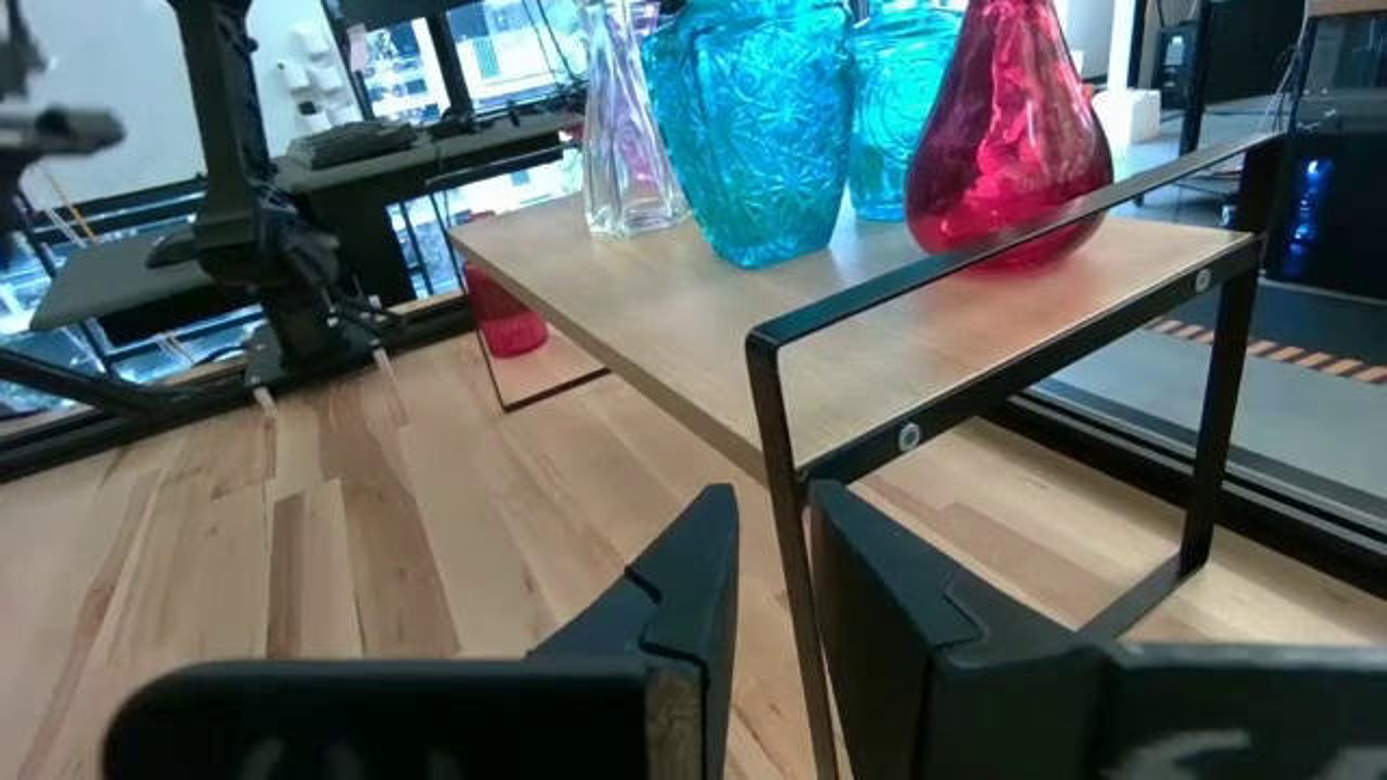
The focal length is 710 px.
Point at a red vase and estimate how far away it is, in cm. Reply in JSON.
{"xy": [1013, 154], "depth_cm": 22.7}
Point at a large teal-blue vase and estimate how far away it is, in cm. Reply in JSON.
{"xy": [748, 63], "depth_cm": 25.5}
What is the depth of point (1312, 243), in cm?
221.8
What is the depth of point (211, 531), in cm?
46.5
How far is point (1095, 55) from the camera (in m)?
4.195
